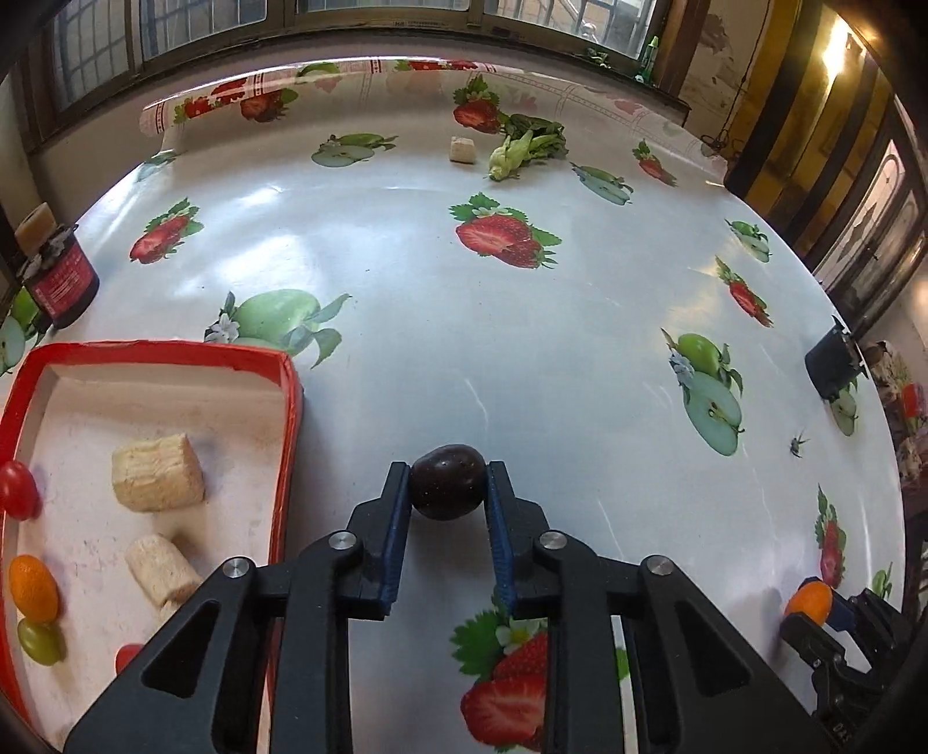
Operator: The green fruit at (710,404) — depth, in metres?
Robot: 0.178 metres, roughly.
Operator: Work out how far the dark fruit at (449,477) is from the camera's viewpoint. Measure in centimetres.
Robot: Maybe 10.9 centimetres.
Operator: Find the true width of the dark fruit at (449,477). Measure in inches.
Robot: My estimate is 1.0 inches.
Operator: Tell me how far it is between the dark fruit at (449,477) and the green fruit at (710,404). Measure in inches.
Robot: Straight line: 7.1 inches.
